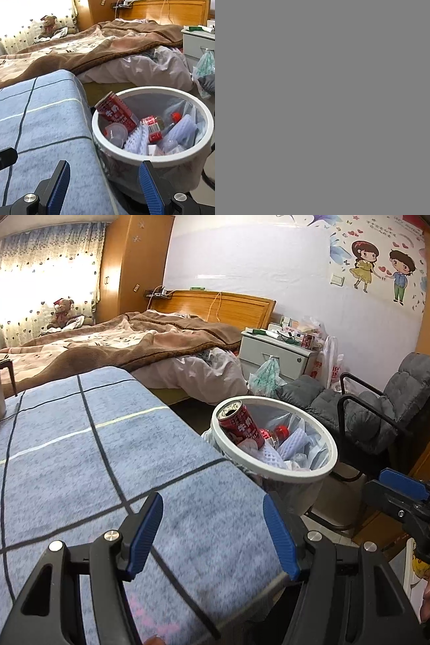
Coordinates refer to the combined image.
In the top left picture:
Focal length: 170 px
check: width of the red drink can at pixel (x=117, y=112) < 35 mm?
nope
Looking at this photo, what's the depth of the red drink can at pixel (x=117, y=112)?
It's roughly 321 mm from the lens.
The red drink can at pixel (x=117, y=112) from the red cap at pixel (x=176, y=117), distance?
Best guess: 152 mm.
